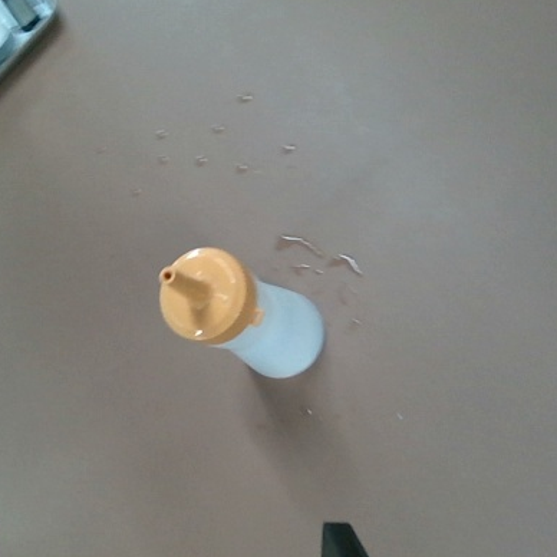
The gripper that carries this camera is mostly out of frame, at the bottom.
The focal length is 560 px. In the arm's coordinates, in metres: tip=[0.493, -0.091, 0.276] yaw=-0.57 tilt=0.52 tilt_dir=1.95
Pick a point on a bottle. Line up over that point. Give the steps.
Bottle: pixel (217, 306)
Where the gripper would land: (340, 468)
Error right in the picture ~ -0.031 m
Error up in the picture ~ 0.095 m
Picture right, in the arm's axes = (cos(yaw), sin(yaw)) = (cos(-0.57), sin(-0.57)) = (0.842, -0.540)
Picture up, in the arm's axes = (-sin(yaw), cos(yaw)) = (0.540, 0.842)
Move = error right * picture right + error up * picture up = -0.031 * (0.842, -0.540) + 0.095 * (0.540, 0.842) = (0.025, 0.097) m
Goal = tip + move = (0.493, -0.091) + (0.025, 0.097) = (0.518, 0.006) m
Distance to move = sqrt(0.025**2 + 0.097**2) = 0.100 m
Lined up already (within 0.02 m)? 0.100 >= 0.02, so no
